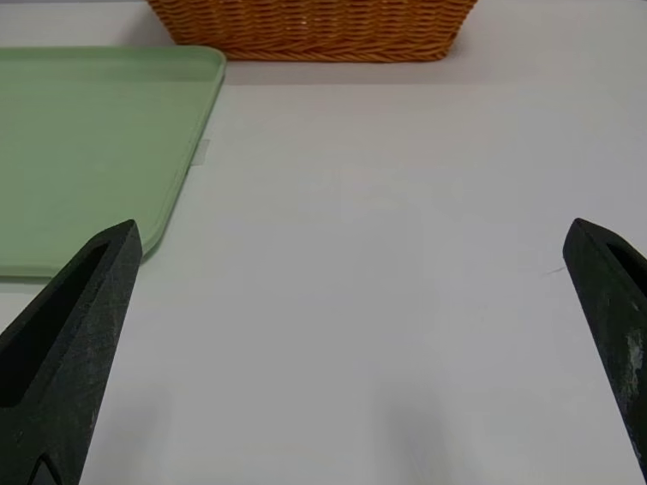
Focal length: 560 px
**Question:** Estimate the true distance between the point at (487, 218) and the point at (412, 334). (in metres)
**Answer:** Approximately 0.095 m

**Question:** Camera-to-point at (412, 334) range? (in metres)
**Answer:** Approximately 0.240 m

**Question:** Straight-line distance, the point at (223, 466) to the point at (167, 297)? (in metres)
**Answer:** Approximately 0.091 m

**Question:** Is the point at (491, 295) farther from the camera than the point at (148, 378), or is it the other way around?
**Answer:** The point at (491, 295)

